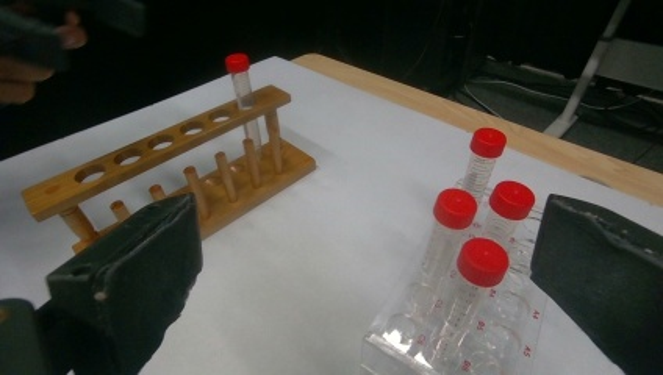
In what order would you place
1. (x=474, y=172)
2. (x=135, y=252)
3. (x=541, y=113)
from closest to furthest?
(x=135, y=252) → (x=474, y=172) → (x=541, y=113)

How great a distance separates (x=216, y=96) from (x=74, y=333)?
1.781ft

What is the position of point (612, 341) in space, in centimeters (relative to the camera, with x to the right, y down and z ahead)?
(5.5, 3.0, 6.6)

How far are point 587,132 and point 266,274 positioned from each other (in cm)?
177.7

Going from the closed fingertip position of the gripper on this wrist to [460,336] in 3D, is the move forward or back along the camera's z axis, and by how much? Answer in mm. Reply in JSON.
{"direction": "forward", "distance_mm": 72}

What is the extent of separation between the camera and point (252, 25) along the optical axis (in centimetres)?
108.4

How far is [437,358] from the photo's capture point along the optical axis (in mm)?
175

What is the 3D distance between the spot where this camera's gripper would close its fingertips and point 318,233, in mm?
221

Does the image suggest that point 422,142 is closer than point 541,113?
Yes

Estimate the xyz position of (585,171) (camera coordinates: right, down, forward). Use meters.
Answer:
(0.314, -0.020, 0.416)

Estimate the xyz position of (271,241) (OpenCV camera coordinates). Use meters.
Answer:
(-0.056, 0.051, 0.323)

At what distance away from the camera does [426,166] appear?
39.9 centimetres

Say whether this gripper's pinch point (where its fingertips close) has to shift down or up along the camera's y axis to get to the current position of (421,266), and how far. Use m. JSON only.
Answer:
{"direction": "down", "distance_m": 0.044}

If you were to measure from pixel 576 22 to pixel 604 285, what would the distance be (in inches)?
88.31

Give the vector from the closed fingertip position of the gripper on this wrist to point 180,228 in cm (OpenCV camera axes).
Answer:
(-4.2, 0.3, -3.7)

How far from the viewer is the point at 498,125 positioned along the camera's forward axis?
0.495m

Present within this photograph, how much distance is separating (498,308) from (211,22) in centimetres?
100.3

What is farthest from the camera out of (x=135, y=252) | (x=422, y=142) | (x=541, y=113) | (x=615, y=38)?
(x=541, y=113)

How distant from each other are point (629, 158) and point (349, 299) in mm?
1658

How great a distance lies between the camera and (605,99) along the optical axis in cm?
168.7

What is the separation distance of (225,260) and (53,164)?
11.38 inches

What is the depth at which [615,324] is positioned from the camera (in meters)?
0.065

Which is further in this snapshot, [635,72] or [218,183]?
[635,72]

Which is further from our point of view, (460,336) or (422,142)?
(422,142)

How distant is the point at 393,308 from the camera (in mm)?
195

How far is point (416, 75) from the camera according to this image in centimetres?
158.8

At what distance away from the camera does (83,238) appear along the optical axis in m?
0.287
